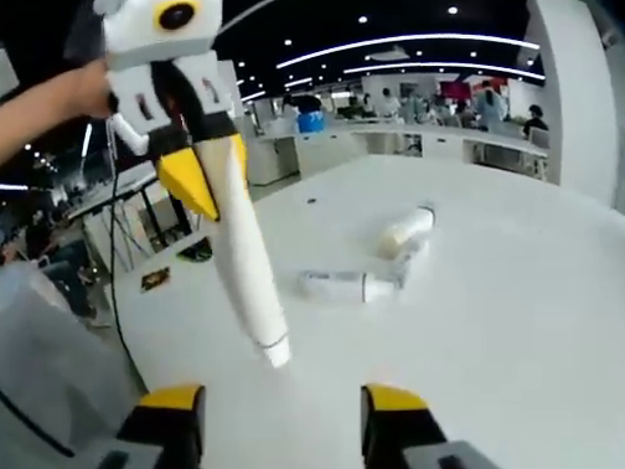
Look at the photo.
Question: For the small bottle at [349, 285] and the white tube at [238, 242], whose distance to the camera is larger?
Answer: small bottle

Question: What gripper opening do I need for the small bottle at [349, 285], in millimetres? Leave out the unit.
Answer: 35

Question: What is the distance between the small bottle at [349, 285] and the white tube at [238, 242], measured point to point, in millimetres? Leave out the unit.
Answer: 178

